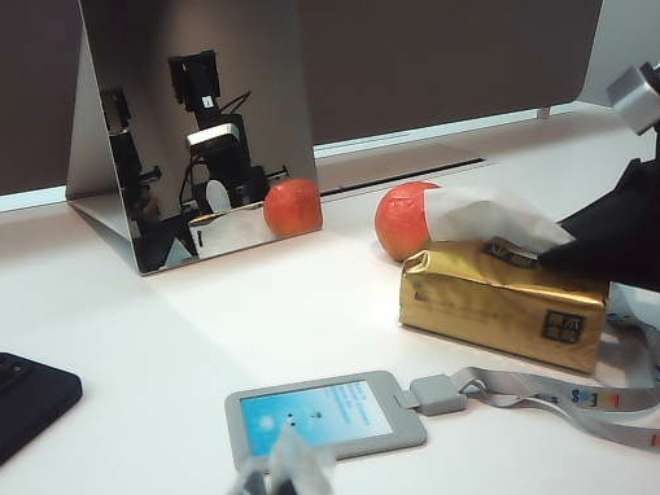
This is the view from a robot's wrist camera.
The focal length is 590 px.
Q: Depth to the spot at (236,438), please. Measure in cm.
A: Depth: 32.7 centimeters.
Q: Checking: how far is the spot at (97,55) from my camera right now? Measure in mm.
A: I'd say 464 millimeters.
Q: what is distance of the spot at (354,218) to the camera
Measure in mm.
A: The spot at (354,218) sits about 639 millimeters away.
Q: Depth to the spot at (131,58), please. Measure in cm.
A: About 48.1 centimeters from the camera.
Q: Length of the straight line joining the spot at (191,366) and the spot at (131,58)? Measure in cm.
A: Best guess: 25.8 centimeters.
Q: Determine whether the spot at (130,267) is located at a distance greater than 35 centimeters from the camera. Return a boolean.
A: True
